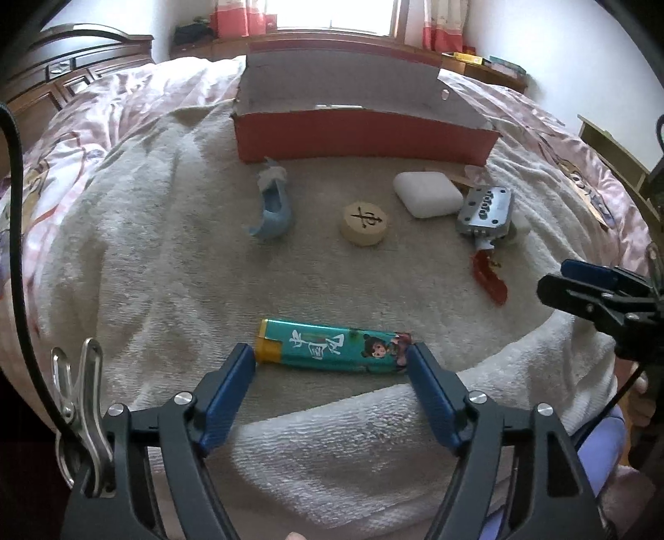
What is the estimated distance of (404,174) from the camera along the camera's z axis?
0.600ft

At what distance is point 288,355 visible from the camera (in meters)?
0.117

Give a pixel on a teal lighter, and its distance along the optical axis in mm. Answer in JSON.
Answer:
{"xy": [332, 348], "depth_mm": 119}

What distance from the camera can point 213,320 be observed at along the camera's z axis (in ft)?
0.419

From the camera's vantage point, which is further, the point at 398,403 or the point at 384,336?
the point at 384,336

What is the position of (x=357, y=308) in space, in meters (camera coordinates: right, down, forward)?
(0.014, 0.016, 0.142)

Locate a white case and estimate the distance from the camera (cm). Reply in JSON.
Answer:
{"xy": [428, 193], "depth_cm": 17.4}

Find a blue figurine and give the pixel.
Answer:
(272,208)

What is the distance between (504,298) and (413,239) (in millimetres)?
79

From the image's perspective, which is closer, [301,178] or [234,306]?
[234,306]

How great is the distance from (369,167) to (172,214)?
0.549ft

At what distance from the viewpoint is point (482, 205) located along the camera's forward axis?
17.4cm

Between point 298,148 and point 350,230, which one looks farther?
point 298,148

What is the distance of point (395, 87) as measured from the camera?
0.954 feet

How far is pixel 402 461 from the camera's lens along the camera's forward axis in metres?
0.086

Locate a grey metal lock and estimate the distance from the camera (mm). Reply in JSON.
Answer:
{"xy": [486, 212], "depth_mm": 167}

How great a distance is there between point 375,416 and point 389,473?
0.093 ft

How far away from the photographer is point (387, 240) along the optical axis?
0.170m

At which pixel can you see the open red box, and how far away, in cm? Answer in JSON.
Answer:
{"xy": [361, 137], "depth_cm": 19.8}

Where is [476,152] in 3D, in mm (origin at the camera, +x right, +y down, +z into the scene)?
(162, -143, 228)

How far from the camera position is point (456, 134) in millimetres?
203

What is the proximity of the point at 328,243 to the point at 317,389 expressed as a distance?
0.090 m

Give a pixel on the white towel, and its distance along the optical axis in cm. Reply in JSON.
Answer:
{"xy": [166, 270], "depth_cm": 13.5}
